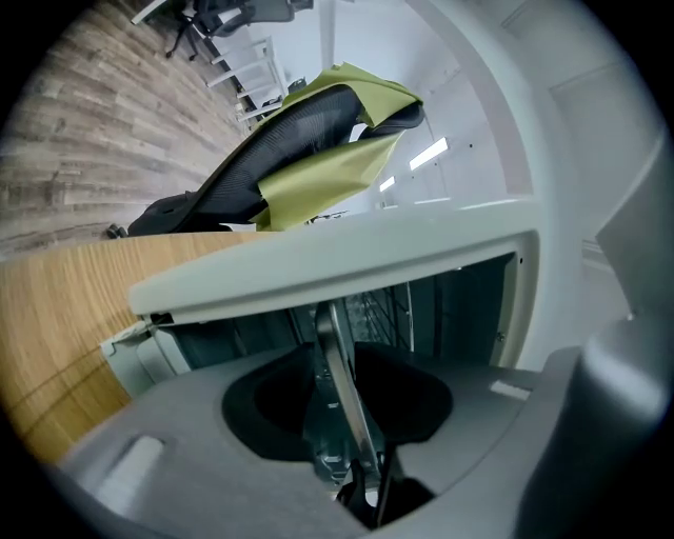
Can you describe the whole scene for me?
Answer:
A gripper is close to a pale, box-like appliance with a dark interior, which sits on a wooden surface. Behind it is a black mesh office chair with yellow-green material draped over it. The room has a wood-look floor, white walls and bright ceiling lights.
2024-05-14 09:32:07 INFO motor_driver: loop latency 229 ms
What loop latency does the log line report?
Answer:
The log line reports a loop latency of 229 ms.
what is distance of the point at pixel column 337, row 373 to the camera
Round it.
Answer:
8 cm
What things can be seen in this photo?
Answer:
There is a gripper, a pale box-like appliance, a wooden tabletop, a black office chair, yellow-green material, white furniture and ceiling lights.
